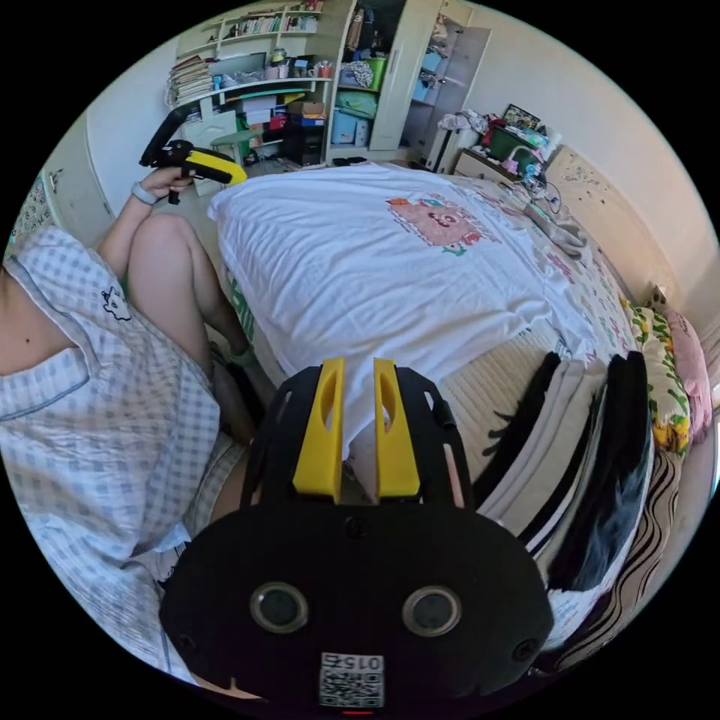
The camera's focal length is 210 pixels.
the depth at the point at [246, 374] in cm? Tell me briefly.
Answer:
It's about 71.6 centimeters away.
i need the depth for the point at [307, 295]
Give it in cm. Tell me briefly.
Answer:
I'd estimate 28.3 centimeters.
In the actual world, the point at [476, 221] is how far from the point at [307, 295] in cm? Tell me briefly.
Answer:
That's roughly 50.4 centimeters.
